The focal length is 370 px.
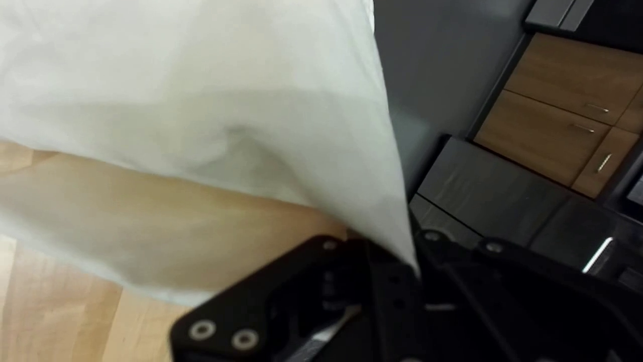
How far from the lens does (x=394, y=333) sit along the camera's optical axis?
74 millimetres

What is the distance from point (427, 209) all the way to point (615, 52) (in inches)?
45.18

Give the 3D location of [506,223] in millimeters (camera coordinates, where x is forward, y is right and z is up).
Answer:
(1797, 902, -207)

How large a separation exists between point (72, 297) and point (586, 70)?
2199 mm

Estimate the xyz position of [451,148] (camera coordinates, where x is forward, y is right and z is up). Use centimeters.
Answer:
(206.9, 73.1, 18.5)

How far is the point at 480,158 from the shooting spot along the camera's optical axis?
1948 millimetres

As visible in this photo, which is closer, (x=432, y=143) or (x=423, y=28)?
(x=423, y=28)

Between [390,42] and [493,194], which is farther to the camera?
[493,194]

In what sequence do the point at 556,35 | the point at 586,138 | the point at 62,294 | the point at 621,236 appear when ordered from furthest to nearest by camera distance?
the point at 556,35 > the point at 586,138 > the point at 621,236 > the point at 62,294

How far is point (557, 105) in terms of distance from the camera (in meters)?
1.85

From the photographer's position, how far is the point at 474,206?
1.92 metres

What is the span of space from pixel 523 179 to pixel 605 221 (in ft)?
1.22

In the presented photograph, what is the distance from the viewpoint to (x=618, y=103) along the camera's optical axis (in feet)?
5.51

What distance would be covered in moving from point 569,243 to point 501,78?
3.194 ft

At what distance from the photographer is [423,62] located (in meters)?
1.68

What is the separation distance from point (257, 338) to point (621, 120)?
2.11 meters

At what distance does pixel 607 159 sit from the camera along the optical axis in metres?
1.68

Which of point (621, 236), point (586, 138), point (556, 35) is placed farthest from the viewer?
point (556, 35)

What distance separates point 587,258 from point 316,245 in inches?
72.63

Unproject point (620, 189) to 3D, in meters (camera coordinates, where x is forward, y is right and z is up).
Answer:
(1.668, 1.353, -0.038)

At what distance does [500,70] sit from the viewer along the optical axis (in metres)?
2.08

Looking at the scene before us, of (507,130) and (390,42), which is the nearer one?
(390,42)

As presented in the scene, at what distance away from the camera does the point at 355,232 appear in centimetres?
13.8
